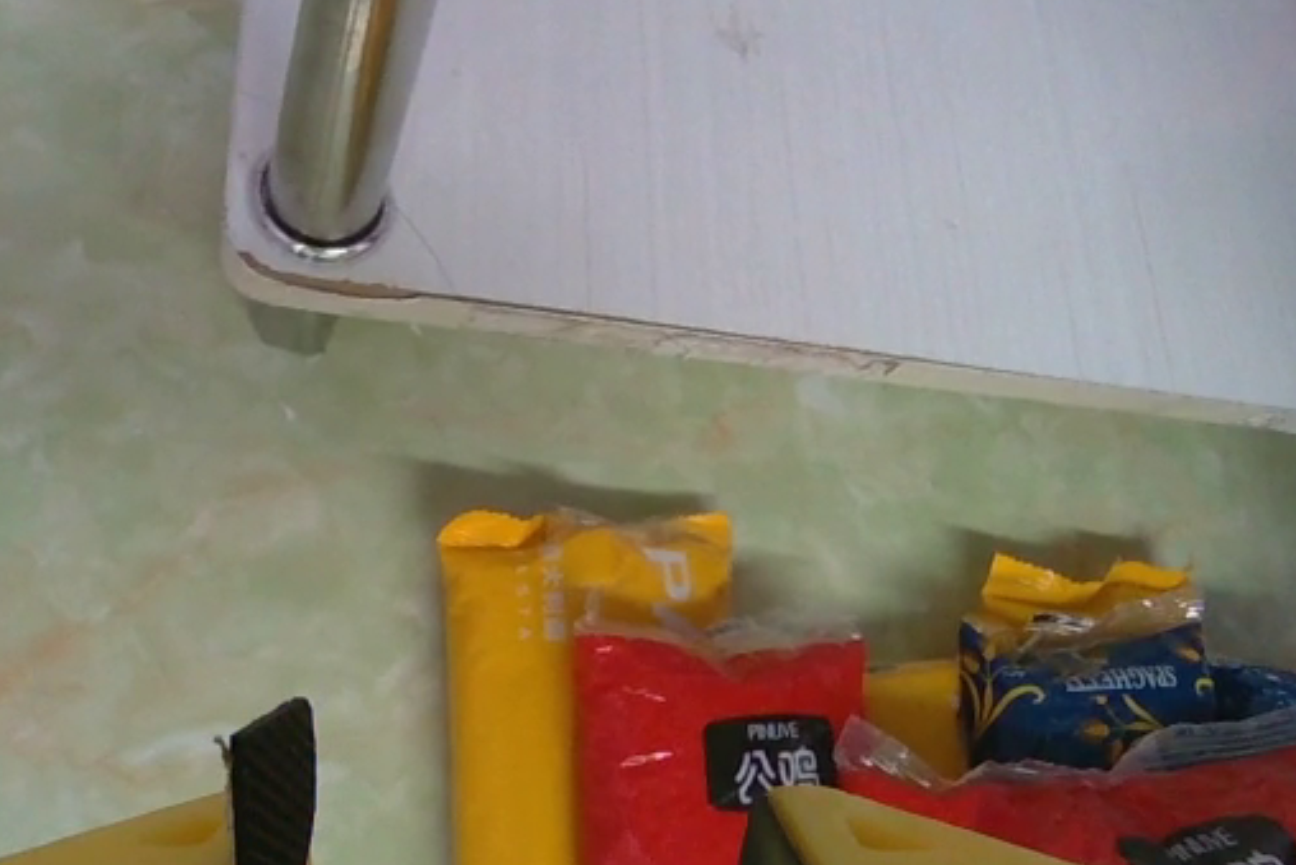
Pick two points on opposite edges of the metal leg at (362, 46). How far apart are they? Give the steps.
True span ≈ 2.0 cm
Edges: (297, 31), (419, 59)
Span in the image = √((419 - 297)² + (59 - 31)²) = 125 px
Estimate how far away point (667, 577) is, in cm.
26.6
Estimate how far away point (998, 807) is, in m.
0.23
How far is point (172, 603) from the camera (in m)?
0.25
